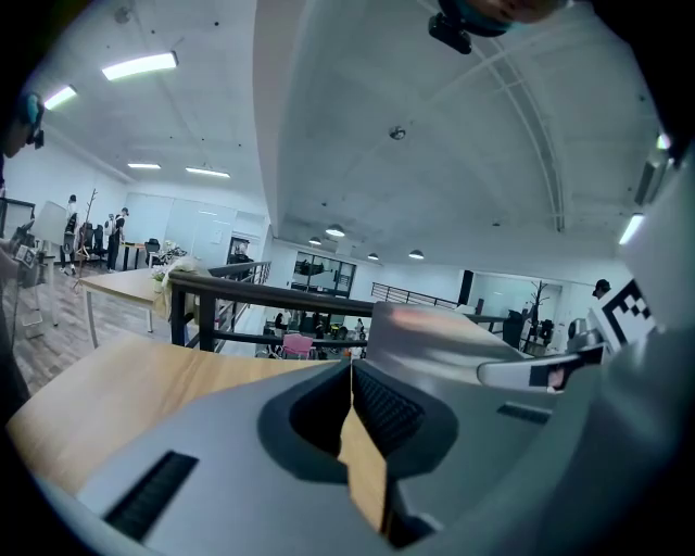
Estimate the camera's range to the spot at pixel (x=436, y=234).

198.0 inches

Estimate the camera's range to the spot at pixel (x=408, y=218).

188.2 inches

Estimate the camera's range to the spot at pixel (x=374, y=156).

105.4 inches

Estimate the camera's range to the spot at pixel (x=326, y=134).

90.2 inches

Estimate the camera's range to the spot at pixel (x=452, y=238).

180.5 inches

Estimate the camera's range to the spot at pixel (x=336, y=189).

160.0 inches

